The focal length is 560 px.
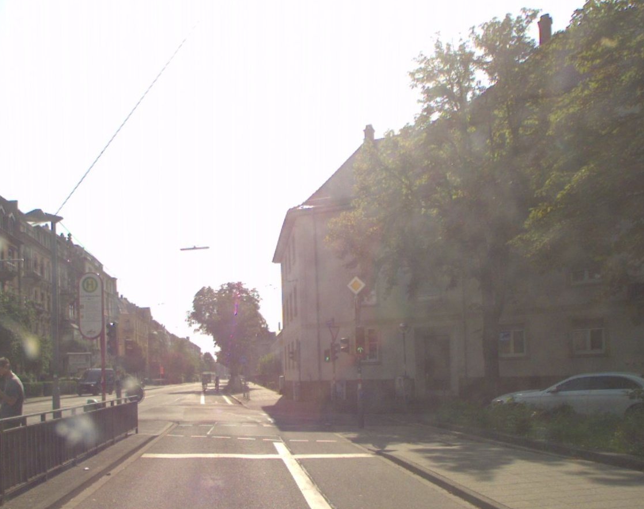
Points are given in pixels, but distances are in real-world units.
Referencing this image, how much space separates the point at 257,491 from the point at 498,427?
7.50 m

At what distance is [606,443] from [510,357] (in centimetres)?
1840

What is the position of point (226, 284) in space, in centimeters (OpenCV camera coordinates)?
(-1199, 359, 6990)

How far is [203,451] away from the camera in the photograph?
35.9 ft

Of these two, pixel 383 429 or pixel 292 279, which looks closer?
pixel 383 429

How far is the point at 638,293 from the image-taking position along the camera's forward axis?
2492 cm

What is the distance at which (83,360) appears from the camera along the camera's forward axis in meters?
59.3

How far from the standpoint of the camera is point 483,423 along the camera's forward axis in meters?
13.4

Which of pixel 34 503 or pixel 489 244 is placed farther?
pixel 489 244

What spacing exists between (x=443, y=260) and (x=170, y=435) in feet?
47.8

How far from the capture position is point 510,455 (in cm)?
989

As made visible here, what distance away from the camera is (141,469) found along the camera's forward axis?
340 inches

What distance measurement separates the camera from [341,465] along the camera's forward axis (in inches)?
375

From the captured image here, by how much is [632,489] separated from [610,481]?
491mm

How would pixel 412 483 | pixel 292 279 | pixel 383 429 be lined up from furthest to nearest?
pixel 292 279
pixel 383 429
pixel 412 483

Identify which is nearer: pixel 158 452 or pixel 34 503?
pixel 34 503

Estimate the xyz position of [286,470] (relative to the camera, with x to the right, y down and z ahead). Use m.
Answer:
(-0.55, 3.47, 8.78)

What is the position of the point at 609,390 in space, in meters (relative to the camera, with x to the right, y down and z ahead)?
(7.33, 3.56, 15.55)

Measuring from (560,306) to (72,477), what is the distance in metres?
24.2

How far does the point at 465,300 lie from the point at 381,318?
4047 mm

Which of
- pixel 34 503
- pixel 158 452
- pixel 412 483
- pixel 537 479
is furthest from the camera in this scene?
pixel 158 452

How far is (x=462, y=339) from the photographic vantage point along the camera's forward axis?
28361 mm

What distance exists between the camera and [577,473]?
26.3 ft
